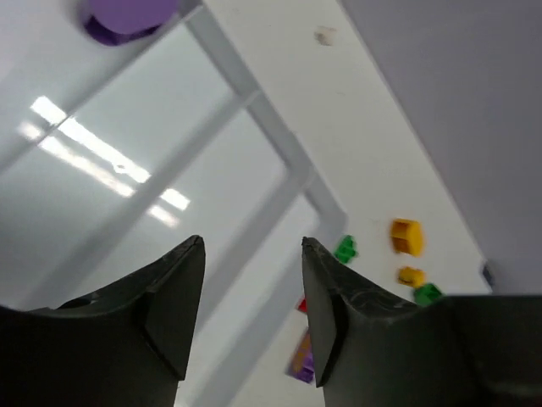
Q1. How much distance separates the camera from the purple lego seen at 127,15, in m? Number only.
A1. 0.219

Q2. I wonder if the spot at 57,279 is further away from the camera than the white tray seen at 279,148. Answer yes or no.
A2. no

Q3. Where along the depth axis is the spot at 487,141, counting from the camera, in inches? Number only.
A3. 18.6

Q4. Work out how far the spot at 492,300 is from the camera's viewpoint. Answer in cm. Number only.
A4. 3.4

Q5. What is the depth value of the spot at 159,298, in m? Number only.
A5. 0.085

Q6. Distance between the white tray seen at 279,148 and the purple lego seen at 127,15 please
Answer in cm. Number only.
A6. 18.3

